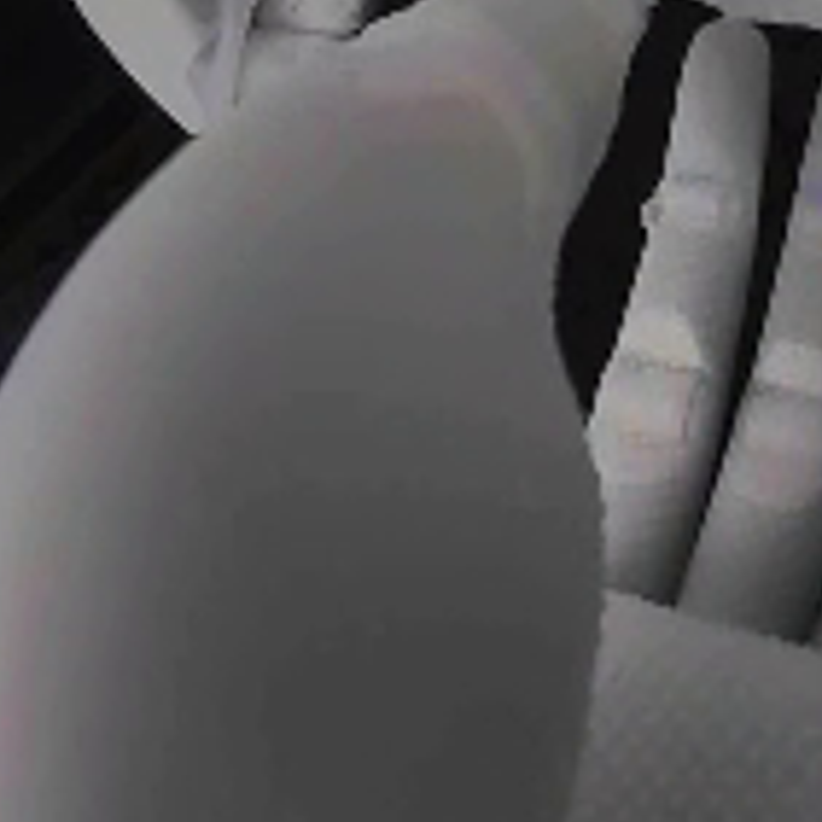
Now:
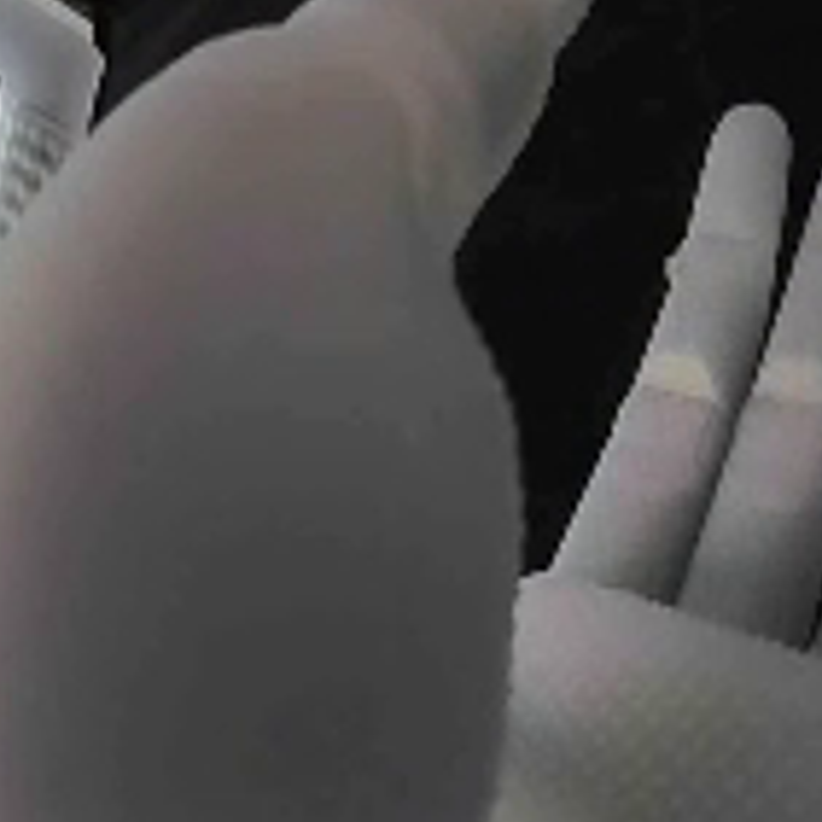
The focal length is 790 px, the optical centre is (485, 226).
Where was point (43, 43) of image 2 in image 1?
out of view
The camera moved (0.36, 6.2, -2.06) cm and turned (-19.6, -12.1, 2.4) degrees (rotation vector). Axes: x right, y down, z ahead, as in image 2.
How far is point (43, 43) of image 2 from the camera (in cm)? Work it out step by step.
Same point in image 1: out of view, so can't triangulate
Depth ≈ 145.8 cm
